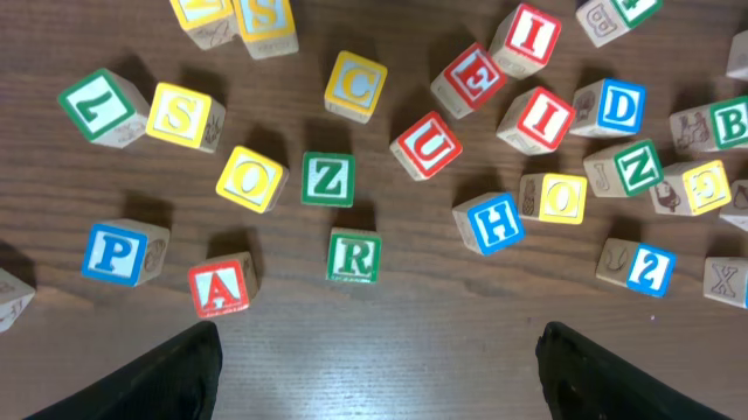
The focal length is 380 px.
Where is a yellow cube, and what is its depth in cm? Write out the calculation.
Pixel: (359, 75)
Edge pixels: (331, 79), (379, 96)
Size in pixels = √((379 − 331)² + (96 − 79)²) = 51 px
Physical size ≈ 2.9 cm
Distance = focal length × physical size / size in pixels = 380 × 2.9 / 51 = 21.6 cm
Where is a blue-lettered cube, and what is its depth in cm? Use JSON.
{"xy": [125, 250], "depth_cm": 20.7}
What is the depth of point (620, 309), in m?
0.28
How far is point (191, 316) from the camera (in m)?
0.24
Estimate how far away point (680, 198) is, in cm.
25.1
